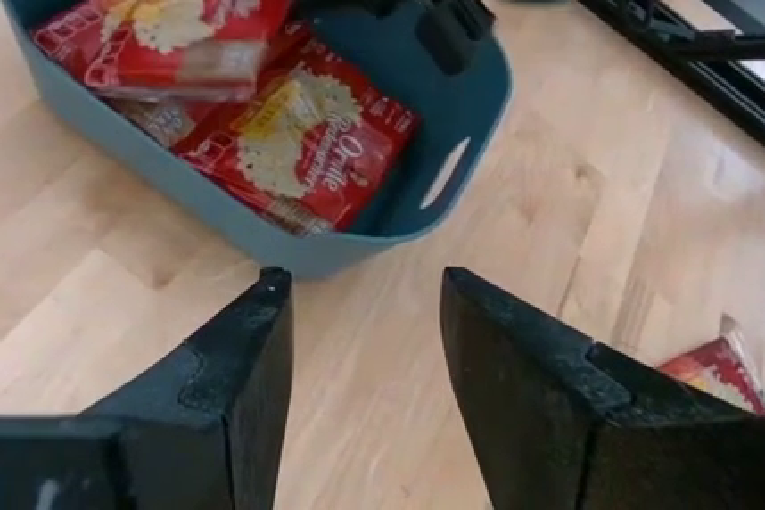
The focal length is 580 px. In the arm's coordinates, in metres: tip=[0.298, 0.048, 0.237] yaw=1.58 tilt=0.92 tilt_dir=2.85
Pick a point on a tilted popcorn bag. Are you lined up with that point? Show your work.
Tilted popcorn bag: pixel (211, 13)
Going straight down, the gripper lands at: (174, 440)
Offset right in the image ≈ -0.021 m (measured parallel to the ground, though from here the point appears right of the landing spot)
Offset up in the image ≈ 0.209 m
Image right, in the arm's axes = (cos(yaw), sin(yaw)) = (cos(1.58), sin(1.58)) = (-0.009, 1.000)
Image up, in the arm's axes = (-sin(yaw), cos(yaw)) = (-1.000, -0.009)
Move = offset right × image right + offset up × image up = -0.021 × (-0.009, 1.000) + 0.209 × (-1.000, -0.009) = (-0.209, -0.023) m
Target = tip + move = (0.298, 0.048) + (-0.209, -0.023) = (0.089, 0.025) m
Length of the move = √((-0.209)² + (-0.023)²) = 0.210 m
Lined up (within 0.02 m)? 0.210 ≥ 0.02, so no
